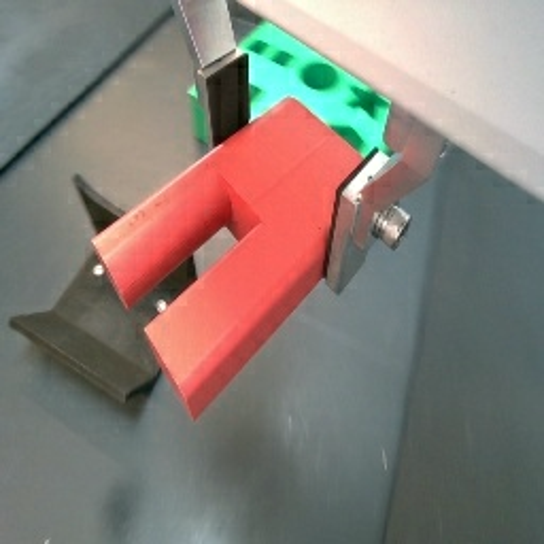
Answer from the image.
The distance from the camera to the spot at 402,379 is 11.8 inches.
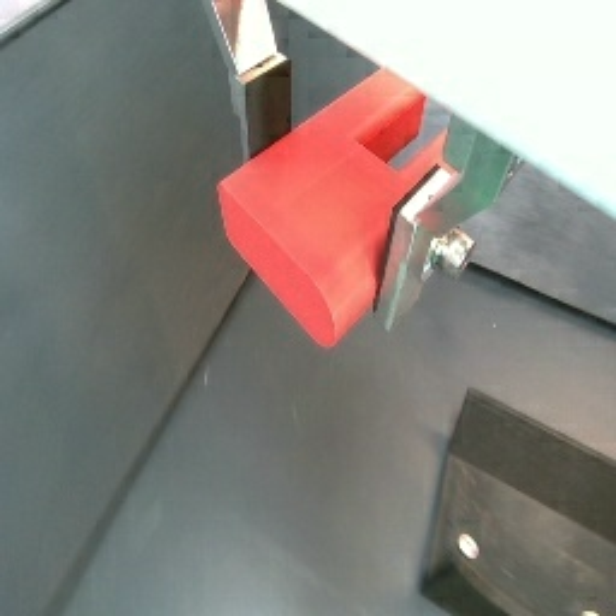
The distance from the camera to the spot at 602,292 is 13.0 inches.
